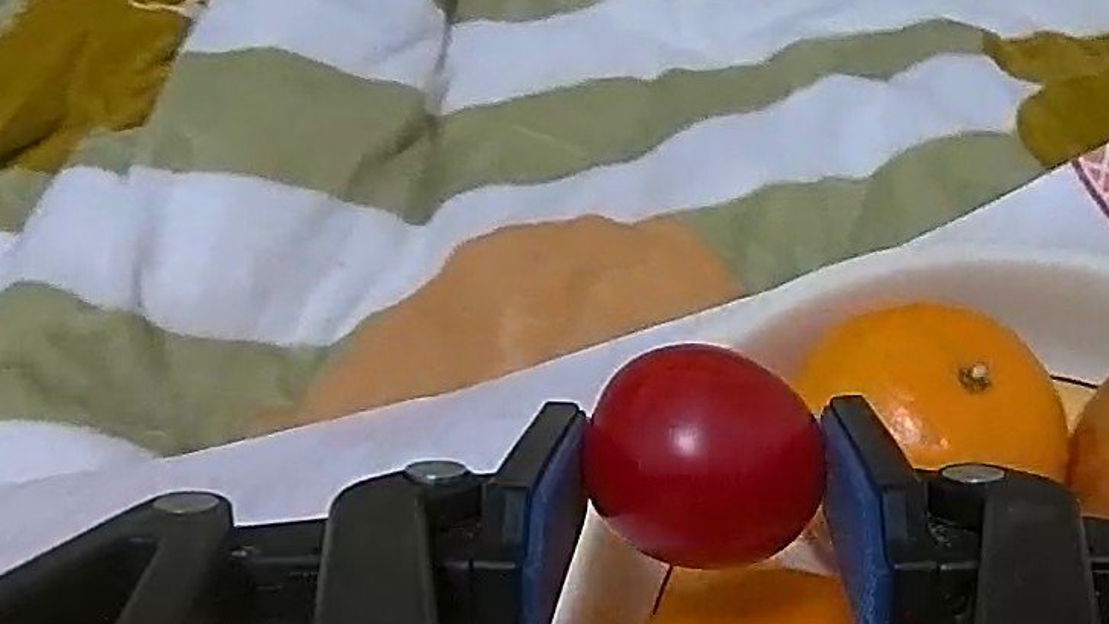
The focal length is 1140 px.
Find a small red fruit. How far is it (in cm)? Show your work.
Location: (702, 455)
Endpoints: (703, 345), (703, 568)
Span in pixels = 568 − 345 = 223 px
Physical span ≈ 2.9 cm
Distance from the camera = focal length × physical span / span in pixels = 1140 × 2.9 / 223 = 14.8 cm
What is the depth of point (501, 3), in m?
0.644
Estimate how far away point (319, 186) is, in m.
0.490
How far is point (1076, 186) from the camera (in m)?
0.331
